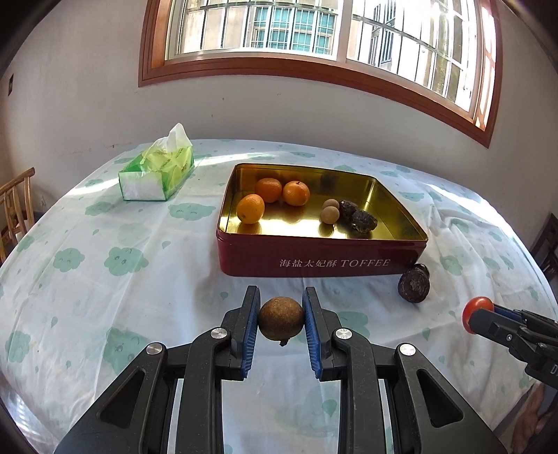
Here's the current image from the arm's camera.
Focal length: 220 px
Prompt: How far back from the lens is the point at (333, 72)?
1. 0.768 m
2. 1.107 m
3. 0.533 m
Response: 3

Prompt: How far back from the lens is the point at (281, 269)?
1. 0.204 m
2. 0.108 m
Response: 1

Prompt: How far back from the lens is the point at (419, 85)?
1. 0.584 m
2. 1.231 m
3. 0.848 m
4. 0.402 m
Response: 1

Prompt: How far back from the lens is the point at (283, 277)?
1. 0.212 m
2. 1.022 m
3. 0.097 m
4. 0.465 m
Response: 1

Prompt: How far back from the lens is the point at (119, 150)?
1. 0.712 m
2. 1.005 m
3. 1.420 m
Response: 1

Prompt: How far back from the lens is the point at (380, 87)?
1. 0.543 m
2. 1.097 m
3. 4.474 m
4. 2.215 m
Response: 1

